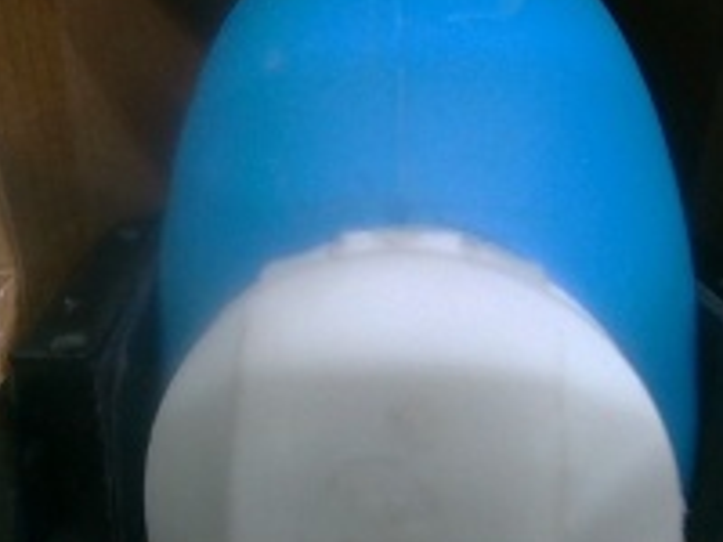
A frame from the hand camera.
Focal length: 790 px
Between pixel column 30, row 388 and the white cap at column 421, row 449, the distance is 3.5 centimeters.
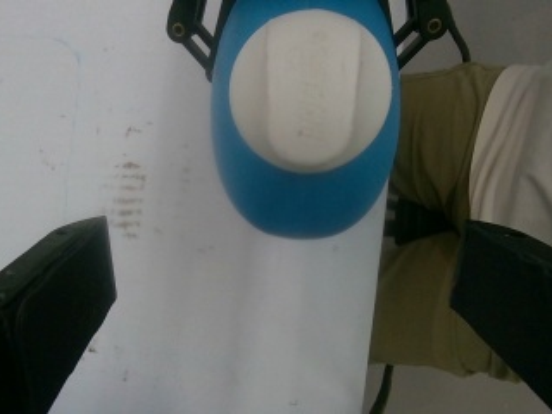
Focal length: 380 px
Between pixel column 200, row 88 and pixel column 57, row 149, the distance is 15.2 centimeters.
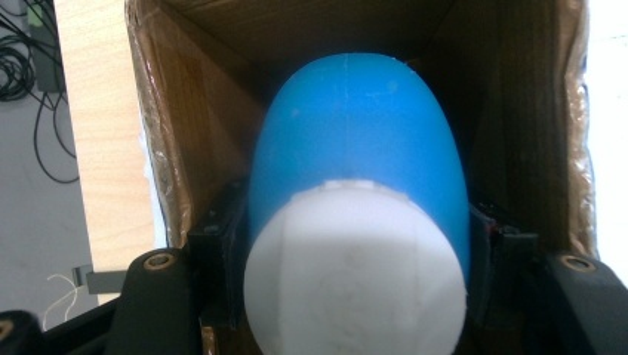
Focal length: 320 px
Between pixel column 30, row 99 and the open cardboard box at column 185, row 111, the distance is 135.5 centimeters.
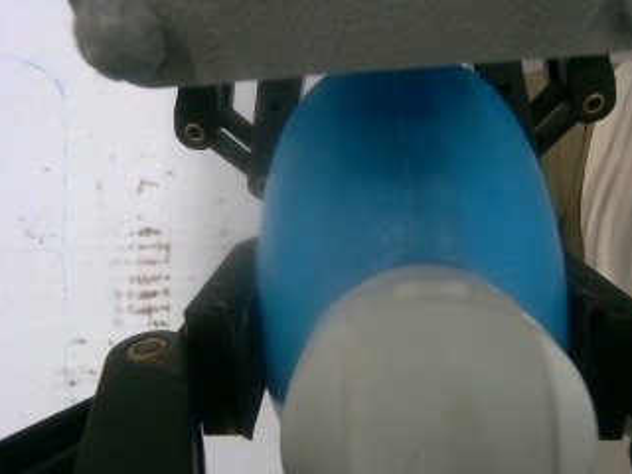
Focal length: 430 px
Between pixel column 326, row 214 and the white cap at column 439, row 382, the distance is 3.2 centimeters.
